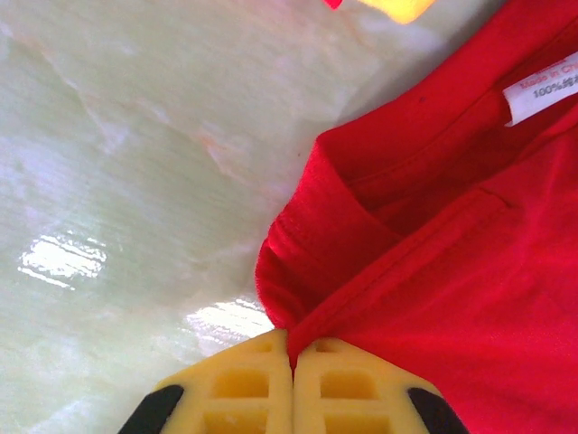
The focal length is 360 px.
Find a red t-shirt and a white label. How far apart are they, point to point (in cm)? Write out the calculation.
Red t-shirt: pixel (452, 299), depth ≈ 10.6 cm
White label: pixel (542, 86), depth ≈ 10.2 cm
Gap across the image ≈ 6.7 cm
Depth gap = 10.6 - 10.2 = 0.4 cm
Straight-line distance = √(gap across the image² + depth gap²) = √(6.7² + 0.4²) = 6.7 cm
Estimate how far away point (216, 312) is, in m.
0.109
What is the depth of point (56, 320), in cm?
9.7
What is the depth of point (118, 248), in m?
0.096
